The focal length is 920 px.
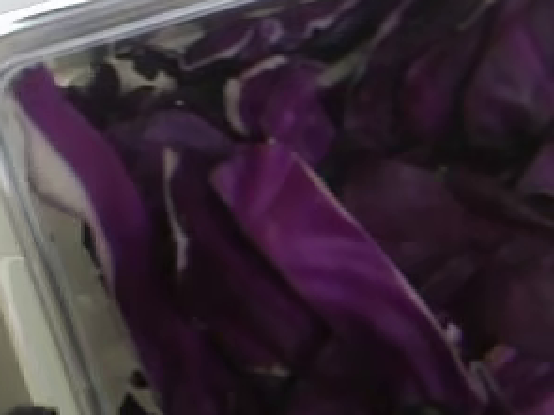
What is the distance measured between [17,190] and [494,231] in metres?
0.082

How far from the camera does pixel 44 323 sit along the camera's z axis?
0.187 metres

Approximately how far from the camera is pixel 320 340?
0.175m

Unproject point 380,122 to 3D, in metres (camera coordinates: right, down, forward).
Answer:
(0.019, -0.016, 0.175)

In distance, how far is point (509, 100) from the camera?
0.563 feet

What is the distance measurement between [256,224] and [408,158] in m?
0.030

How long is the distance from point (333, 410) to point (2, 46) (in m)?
0.092

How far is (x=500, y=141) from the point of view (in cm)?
17.3

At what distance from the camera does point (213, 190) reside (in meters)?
0.167

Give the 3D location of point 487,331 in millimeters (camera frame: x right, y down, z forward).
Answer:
(38, 22, 167)

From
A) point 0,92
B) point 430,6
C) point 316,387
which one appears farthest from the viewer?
point 316,387

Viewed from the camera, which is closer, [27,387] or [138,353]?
[138,353]

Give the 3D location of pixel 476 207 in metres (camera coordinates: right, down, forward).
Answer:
(0.035, 0.000, 0.164)

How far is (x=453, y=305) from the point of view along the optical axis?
0.168 meters

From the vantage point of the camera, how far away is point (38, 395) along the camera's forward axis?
0.190m

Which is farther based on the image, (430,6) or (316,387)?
(316,387)

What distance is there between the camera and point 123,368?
153 millimetres

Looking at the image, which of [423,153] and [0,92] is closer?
[0,92]

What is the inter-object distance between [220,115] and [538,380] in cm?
7.6

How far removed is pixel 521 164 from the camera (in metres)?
0.171

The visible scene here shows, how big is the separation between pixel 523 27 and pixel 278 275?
62 mm

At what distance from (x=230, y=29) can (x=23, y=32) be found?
0.038 m

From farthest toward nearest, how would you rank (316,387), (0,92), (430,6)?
(316,387)
(430,6)
(0,92)
